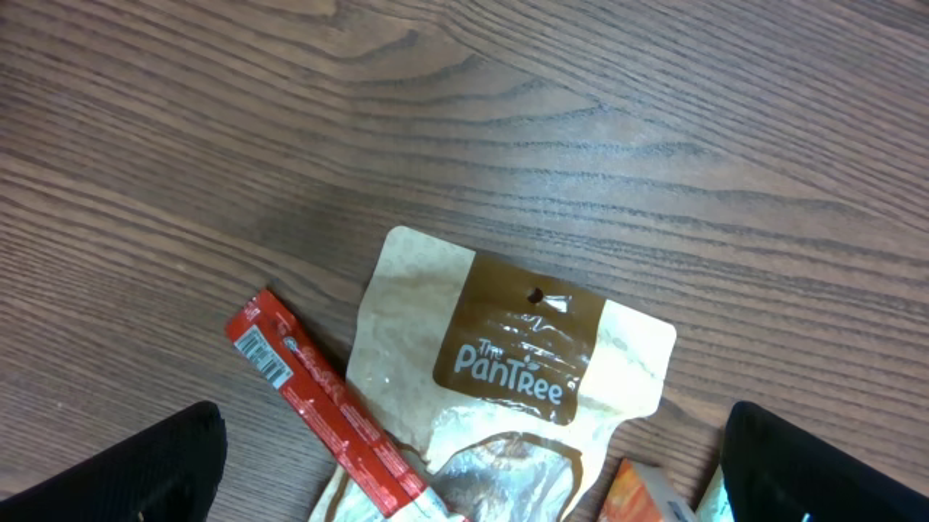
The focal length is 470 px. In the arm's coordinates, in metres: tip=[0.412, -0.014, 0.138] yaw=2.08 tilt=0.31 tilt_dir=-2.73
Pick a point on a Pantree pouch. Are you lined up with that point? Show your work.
Pantree pouch: pixel (504, 364)
Where the gripper would land: (456, 294)
Gap right in the image ~ 0.022 m
Gap up in the image ~ -0.032 m
Image right, in the arm's axes = (cos(yaw), sin(yaw)) = (cos(2.08), sin(2.08)) = (-0.487, 0.873)
Image up, in the arm's axes = (-sin(yaw), cos(yaw)) = (-0.873, -0.487)
Move = gap right * image right + gap up * image up = 0.022 * (-0.487, 0.873) + (-0.032) * (-0.873, -0.487) = (0.017, 0.035) m
New position = tip + move = (0.412, -0.014) + (0.017, 0.035) = (0.429, 0.021) m
Length of the move = sqrt(0.017**2 + 0.035**2) = 0.039 m
Lined up (within 0.02 m)? 0.039 >= 0.02, so no
